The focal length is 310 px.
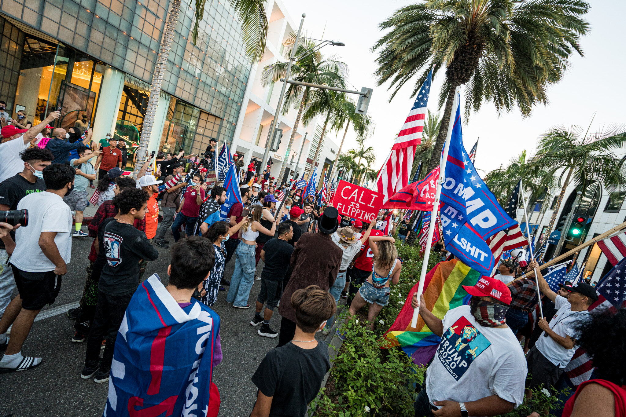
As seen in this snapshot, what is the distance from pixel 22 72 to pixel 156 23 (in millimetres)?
7080

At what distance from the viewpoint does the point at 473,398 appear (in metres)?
2.41

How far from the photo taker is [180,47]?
20016 mm

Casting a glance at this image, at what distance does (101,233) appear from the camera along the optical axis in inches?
127

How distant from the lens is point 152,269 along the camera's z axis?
5.84m

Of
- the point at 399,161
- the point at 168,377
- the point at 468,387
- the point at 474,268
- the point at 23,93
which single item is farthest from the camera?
the point at 23,93

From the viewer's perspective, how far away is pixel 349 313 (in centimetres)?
478

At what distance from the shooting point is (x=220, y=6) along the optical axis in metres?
22.4

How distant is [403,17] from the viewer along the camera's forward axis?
40.0ft

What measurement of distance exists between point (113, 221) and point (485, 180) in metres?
32.0

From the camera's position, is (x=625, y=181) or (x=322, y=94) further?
(x=322, y=94)

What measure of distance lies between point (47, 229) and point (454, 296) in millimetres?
4627

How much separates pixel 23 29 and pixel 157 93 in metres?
10.1

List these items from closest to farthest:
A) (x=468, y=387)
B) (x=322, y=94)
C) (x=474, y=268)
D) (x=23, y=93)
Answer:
(x=468, y=387), (x=474, y=268), (x=23, y=93), (x=322, y=94)

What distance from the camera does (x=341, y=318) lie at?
4645mm

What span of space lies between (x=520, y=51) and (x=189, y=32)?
1897 cm

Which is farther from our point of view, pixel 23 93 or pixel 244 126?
pixel 244 126

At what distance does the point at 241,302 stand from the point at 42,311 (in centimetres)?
264

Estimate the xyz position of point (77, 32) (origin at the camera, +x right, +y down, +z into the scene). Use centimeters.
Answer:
(-1064, -796, 1419)

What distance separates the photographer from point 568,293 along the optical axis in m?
4.71

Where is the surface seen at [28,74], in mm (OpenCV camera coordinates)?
(-13808, -6529, 15266)

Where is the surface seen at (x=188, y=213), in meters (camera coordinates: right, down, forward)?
(-2.79, 0.10, 7.02)

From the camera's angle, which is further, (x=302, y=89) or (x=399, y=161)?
(x=302, y=89)
